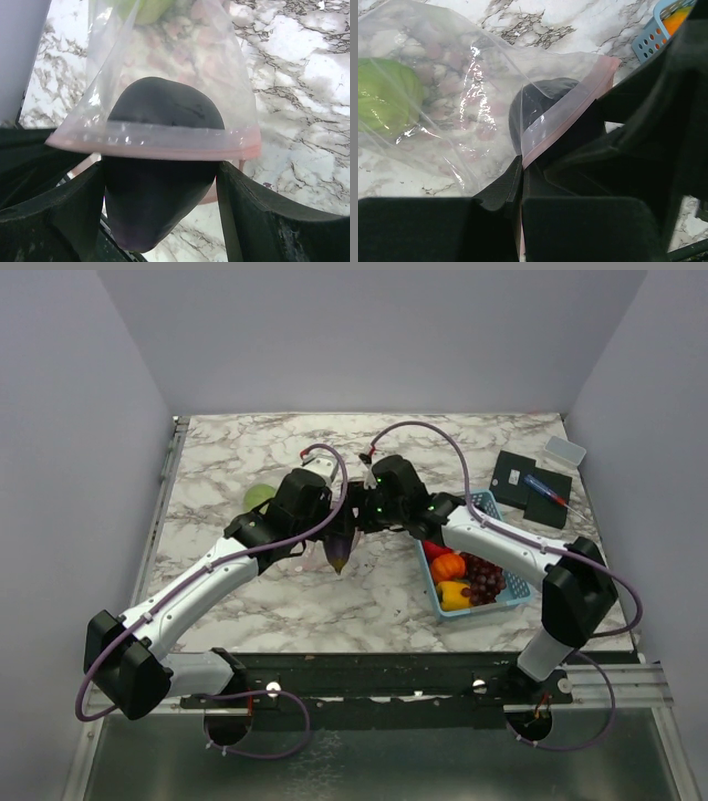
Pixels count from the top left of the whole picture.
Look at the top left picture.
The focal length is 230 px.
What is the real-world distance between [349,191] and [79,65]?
440 mm

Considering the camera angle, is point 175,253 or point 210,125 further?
point 175,253

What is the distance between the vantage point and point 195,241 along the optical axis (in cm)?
31.3

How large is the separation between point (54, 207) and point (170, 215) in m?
0.07

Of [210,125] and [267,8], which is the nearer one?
[210,125]

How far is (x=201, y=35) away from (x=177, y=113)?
0.708 feet

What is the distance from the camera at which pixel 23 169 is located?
11.4cm

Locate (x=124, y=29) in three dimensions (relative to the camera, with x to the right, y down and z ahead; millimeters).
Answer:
(-78, -155, 358)

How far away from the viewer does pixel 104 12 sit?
38.1cm

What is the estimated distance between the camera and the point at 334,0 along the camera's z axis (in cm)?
23.0

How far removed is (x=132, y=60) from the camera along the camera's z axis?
0.36 metres

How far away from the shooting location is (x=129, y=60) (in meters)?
0.36

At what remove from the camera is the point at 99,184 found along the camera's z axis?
11.7 cm

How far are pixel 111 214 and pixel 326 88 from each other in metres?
0.23

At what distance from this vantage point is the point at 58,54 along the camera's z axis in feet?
1.51

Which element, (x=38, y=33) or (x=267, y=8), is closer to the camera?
(x=267, y=8)

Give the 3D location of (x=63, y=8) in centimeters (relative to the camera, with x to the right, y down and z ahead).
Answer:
(-21.3, -23.5, 44.7)
